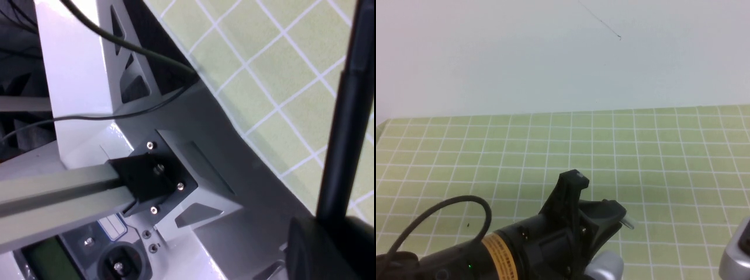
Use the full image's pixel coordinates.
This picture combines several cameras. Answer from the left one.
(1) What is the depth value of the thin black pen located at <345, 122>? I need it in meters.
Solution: 0.09 meters.
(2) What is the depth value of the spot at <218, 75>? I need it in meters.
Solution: 0.30 meters.
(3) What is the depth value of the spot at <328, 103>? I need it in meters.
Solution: 0.26 meters.
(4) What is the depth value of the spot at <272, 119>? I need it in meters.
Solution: 0.28 meters.
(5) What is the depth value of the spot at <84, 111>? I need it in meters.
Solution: 0.36 meters.
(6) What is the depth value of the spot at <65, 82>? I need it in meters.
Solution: 0.37 meters.
